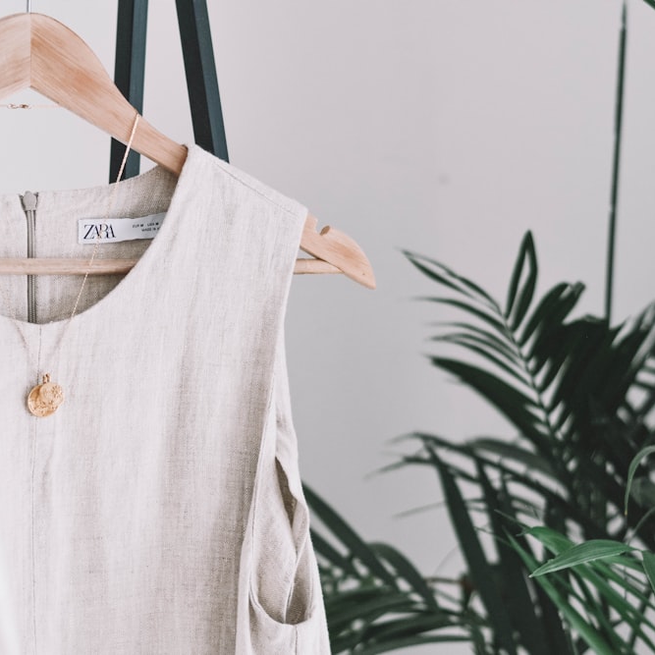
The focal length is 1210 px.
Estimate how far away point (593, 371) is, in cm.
99.7
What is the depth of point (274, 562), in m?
0.744
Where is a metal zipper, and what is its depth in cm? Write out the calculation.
Pixel: (30, 222)
Endpoints: (29, 191), (32, 322)
Span in the image = √((32 - 29)² + (322 - 191)²) = 131 px
Physical span ≈ 8.5 cm
Depth = focal length · physical span / span in the image = 1210 · 8.5 / 131 = 78.5 cm
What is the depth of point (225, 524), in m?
0.748
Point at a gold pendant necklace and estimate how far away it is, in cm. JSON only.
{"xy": [45, 389], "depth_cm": 72.3}
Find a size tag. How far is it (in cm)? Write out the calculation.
Pixel: (119, 229)
Endpoints: (78, 234), (160, 225)
Span in the image = √((160 - 78)² + (234 - 225)²) = 82 px
Physical span ≈ 5.4 cm
Depth = focal length · physical span / span in the image = 1210 · 5.4 / 82 = 79.7 cm
